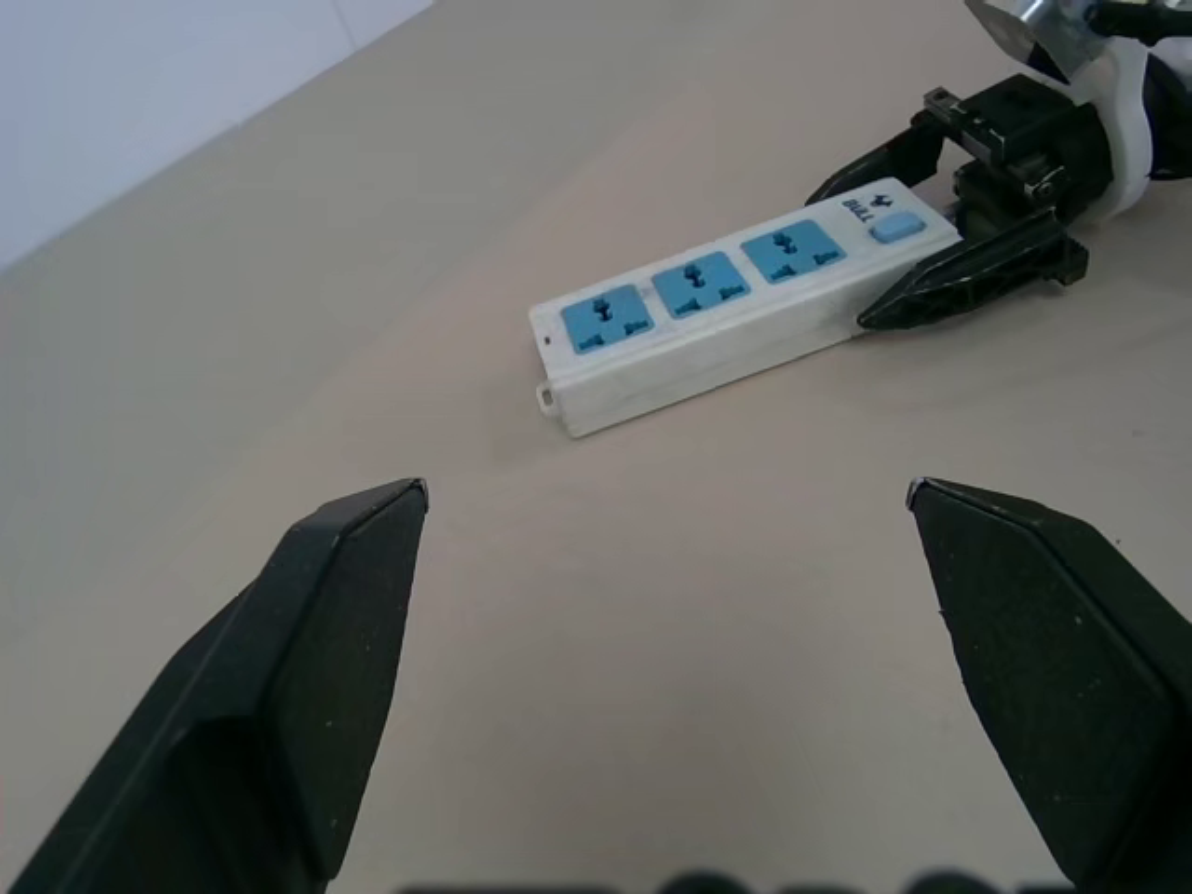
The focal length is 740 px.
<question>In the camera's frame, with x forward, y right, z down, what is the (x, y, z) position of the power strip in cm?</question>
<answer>(28.1, 6.7, -6.0)</answer>
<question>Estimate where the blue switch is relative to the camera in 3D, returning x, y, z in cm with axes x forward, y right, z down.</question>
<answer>(28.5, 12.0, -8.8)</answer>
